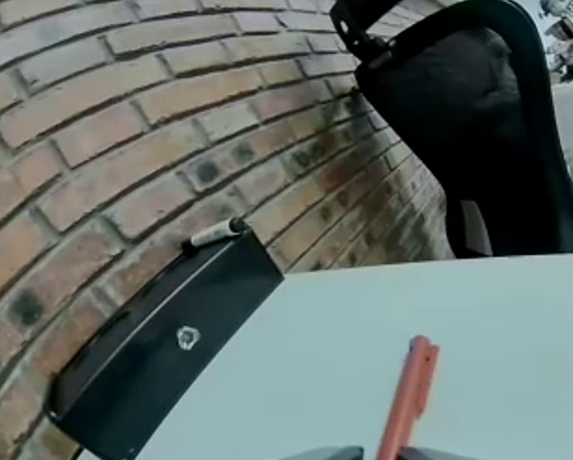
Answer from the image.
I need the depth offset of the spot at [432, 202] relative to the spot at [285, 189], please. Use cm. Number only.
Answer: 42.8
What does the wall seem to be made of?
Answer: The wall seems to be made of bricks.
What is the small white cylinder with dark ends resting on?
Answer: It is resting on the top of the black box, at the end near the wall.
What's the distance between the spot at [302, 270] and the black box at [155, 334]? Use cm. Number only.
Answer: 33.3
Can you tell how far the spot at [374, 272] is from the camera? Use cm. Number only.
Answer: 22.8
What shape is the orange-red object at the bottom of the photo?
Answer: It is long and thin, like a pen.
What's the camera depth reading for the black box at [155, 334]? Use cm. Number only.
Answer: 22.9
